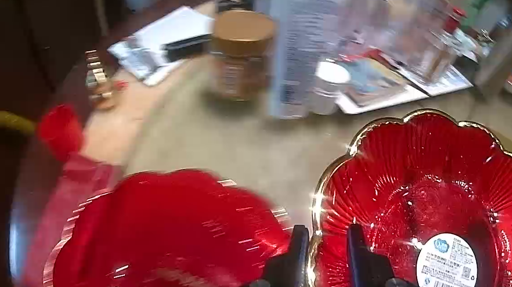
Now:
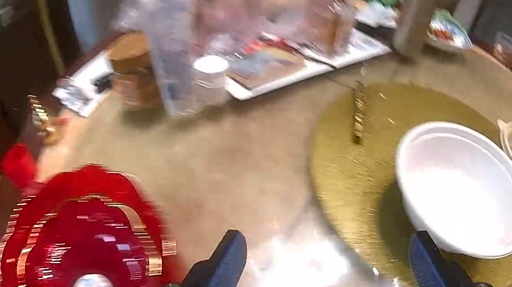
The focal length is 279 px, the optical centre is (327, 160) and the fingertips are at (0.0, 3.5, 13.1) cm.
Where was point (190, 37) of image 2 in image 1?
[325, 41]
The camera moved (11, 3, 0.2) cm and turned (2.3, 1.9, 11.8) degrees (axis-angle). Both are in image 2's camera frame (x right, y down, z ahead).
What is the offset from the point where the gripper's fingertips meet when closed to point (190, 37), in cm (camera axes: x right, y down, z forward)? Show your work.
Match in image 1: (325, 41)
Lens distortion: too large to triangulate
Depth: about 24.2 cm
Right of the camera: about -14.1 cm
Down from the camera: about -12.7 cm
Offset = (right, down, depth) - fingertips = (-14.1, -12.7, 24.2) - (0.0, 3.5, 13.1) = (-14.1, -16.2, 11.1) cm
If I closed now, would that point be between the fingertips? no
